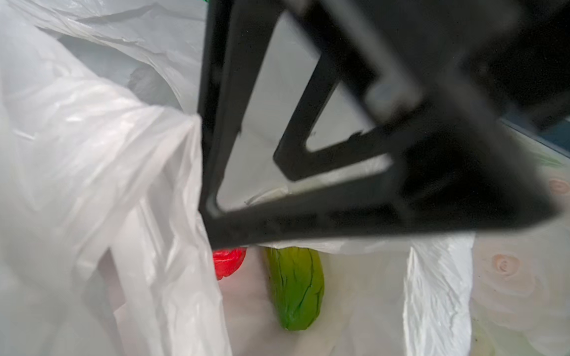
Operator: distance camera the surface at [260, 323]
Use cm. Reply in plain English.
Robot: From the lens, the surface at [260, 323] is about 30.4cm away.
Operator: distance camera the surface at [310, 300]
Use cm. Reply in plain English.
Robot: From the lens, the surface at [310, 300] is about 30.1cm away.
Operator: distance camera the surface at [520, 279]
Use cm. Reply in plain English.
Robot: From the lens, the surface at [520, 279] is about 39.9cm away.
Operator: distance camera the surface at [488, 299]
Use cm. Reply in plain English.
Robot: From the lens, the surface at [488, 299] is about 37.6cm away.
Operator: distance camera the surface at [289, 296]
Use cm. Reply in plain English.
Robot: From the lens, the surface at [289, 296] is about 29.8cm away.
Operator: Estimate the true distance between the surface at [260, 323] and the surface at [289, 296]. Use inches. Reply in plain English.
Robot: The surface at [260, 323] and the surface at [289, 296] sit about 1.5in from each other.
